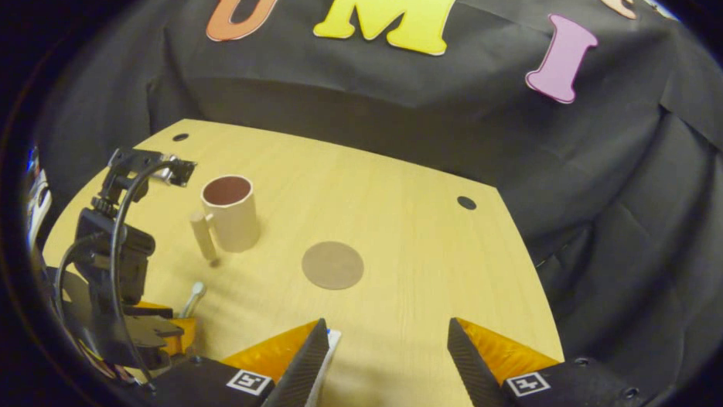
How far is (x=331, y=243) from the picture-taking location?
0.398m

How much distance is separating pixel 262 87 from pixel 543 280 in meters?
1.267

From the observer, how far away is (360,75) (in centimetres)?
56.0

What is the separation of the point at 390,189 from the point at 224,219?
37.4 centimetres

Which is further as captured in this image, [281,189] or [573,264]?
[573,264]

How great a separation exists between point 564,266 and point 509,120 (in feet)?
2.121

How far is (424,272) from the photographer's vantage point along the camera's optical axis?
0.379 metres

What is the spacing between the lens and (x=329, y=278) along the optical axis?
338 mm

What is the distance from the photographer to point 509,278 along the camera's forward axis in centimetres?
38.9

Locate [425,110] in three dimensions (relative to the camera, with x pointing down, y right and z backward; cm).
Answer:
(-27.2, 15.6, -57.7)

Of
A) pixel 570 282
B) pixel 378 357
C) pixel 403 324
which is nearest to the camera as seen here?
pixel 378 357

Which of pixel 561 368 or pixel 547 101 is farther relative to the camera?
pixel 547 101

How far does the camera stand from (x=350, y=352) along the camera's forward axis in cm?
24.8

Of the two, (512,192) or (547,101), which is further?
(512,192)

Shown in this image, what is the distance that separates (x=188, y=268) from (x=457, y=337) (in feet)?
1.177

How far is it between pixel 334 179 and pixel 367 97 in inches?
10.28

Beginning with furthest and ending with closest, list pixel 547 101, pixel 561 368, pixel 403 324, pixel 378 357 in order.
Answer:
pixel 547 101 > pixel 403 324 > pixel 378 357 > pixel 561 368

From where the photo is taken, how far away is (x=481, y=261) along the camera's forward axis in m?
0.421

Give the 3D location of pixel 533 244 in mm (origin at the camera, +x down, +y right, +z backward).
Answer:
(167, 622, -733)

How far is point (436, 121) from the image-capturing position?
0.589m

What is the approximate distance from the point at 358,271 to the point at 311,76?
1.862ft

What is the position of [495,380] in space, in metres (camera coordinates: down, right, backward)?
(0.080, 0.050, -0.063)

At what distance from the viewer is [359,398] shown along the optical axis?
0.194 m
